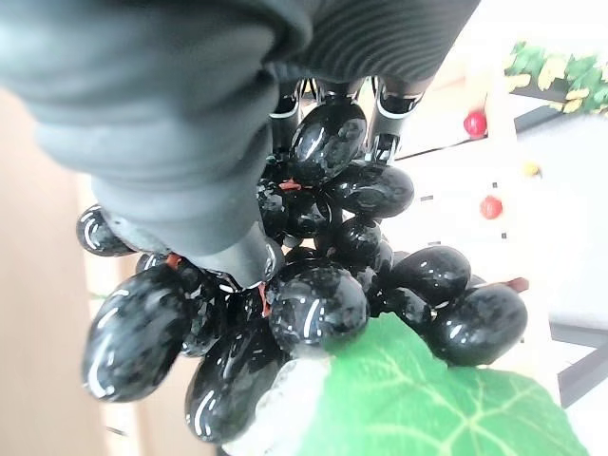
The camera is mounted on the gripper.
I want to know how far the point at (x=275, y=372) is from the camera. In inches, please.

3.5

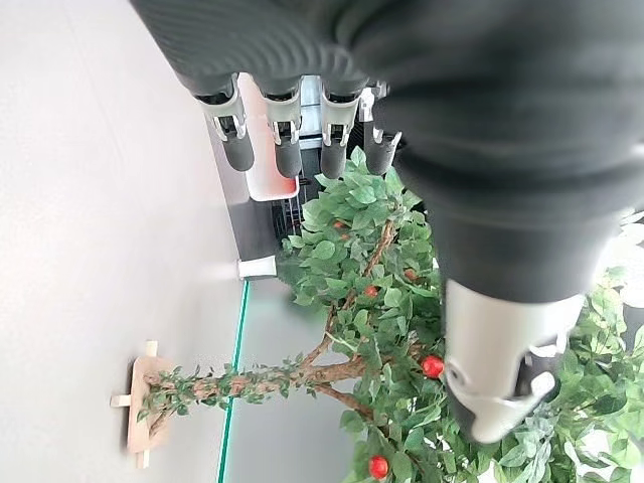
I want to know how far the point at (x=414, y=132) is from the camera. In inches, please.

2.6

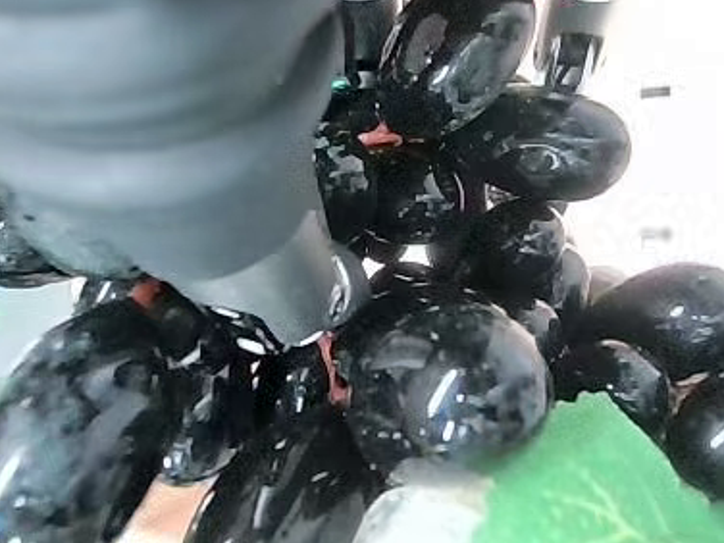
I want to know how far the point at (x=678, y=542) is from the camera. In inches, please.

2.7

